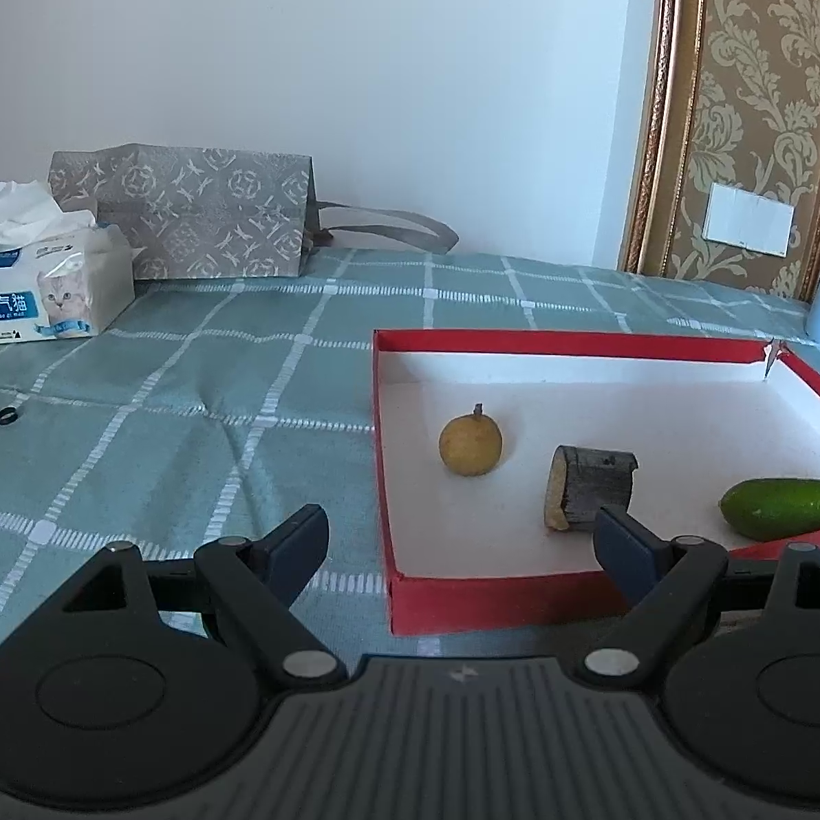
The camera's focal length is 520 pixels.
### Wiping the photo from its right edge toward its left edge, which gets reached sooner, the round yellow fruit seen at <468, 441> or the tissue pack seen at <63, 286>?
The round yellow fruit.

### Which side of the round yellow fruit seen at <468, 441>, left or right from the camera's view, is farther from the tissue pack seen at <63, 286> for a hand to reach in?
Right.

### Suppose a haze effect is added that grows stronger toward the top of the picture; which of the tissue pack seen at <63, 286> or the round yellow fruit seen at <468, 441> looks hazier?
The tissue pack.

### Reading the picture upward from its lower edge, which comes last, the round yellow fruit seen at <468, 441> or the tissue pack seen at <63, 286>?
The tissue pack.

